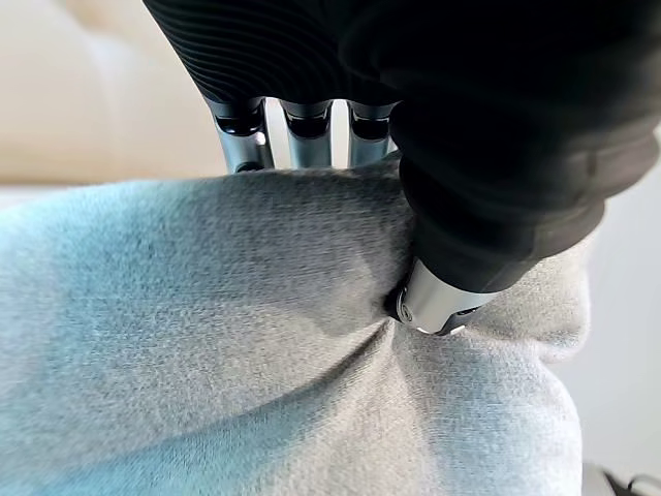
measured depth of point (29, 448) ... 81mm
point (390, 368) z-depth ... 100mm
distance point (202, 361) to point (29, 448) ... 53mm
